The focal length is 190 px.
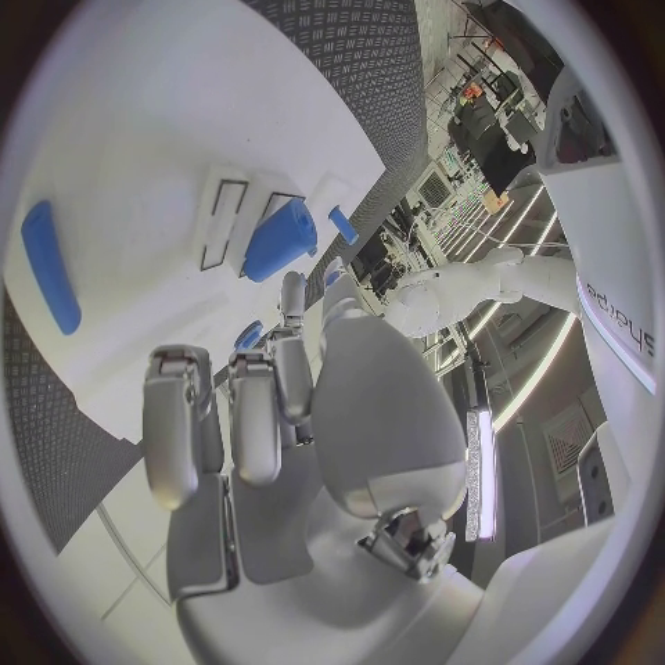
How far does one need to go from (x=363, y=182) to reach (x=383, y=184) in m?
0.103

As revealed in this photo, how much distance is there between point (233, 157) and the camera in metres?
0.077

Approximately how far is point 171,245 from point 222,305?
0.113 metres

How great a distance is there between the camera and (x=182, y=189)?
66mm

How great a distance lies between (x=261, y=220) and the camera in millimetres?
116

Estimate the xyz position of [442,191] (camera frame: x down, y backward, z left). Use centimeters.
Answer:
(-147.0, -190.8, -152.2)

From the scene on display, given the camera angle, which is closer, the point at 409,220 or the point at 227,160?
the point at 227,160

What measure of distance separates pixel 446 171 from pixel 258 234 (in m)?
3.464

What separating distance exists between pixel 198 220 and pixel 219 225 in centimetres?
1.4

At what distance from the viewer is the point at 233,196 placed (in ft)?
0.279

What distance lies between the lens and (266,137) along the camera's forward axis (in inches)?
3.27

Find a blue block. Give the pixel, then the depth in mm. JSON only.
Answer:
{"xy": [281, 240], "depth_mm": 121}

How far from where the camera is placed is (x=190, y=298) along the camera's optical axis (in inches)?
5.24

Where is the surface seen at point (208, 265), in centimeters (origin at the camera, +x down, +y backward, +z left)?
(-3.6, -10.9, 8.0)

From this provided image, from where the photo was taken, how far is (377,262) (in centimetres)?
171.8

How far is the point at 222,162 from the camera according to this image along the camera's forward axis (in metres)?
0.075

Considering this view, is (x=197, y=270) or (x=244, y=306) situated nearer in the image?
(x=197, y=270)

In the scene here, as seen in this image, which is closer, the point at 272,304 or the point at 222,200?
the point at 222,200
